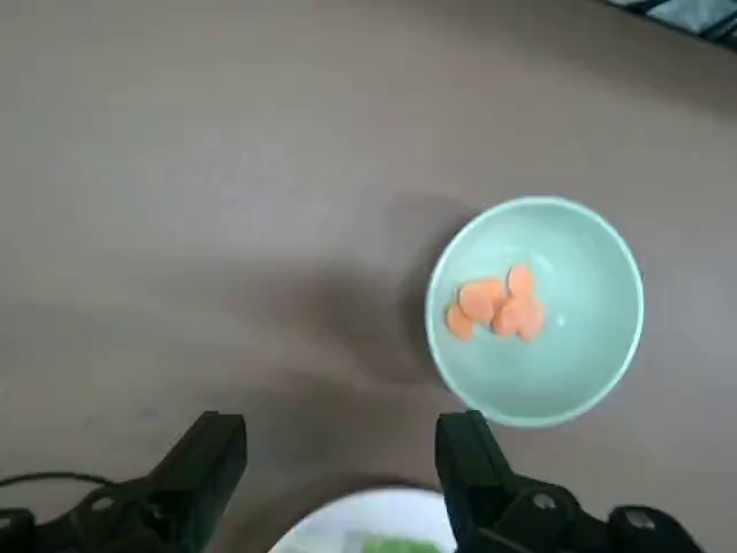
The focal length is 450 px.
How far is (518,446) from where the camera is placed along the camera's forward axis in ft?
0.975

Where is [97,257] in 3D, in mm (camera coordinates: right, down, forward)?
(-161, -14, 260)

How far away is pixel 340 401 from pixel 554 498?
20.0 centimetres

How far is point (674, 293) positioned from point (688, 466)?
0.124 metres

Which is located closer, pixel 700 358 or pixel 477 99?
pixel 477 99

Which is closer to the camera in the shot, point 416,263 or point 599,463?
point 416,263

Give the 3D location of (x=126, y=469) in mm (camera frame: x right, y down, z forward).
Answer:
(-150, 115, 268)

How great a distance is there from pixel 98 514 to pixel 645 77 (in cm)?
35.8

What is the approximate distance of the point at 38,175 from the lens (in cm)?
25.3

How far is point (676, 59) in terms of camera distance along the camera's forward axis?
29.1 cm

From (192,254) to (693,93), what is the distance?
341 millimetres

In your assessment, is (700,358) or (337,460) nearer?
(337,460)

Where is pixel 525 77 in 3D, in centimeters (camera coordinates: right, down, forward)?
(9.8, -12.9, 28.1)

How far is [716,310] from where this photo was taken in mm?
307

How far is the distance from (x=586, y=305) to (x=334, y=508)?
198 mm

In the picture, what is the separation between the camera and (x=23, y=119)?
25.1 centimetres

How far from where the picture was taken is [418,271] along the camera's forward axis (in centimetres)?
28.2

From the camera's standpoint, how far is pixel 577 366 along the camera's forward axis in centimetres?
26.4

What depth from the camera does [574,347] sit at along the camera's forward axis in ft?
0.883

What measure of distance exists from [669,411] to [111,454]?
0.368 meters

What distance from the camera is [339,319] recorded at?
27.8cm
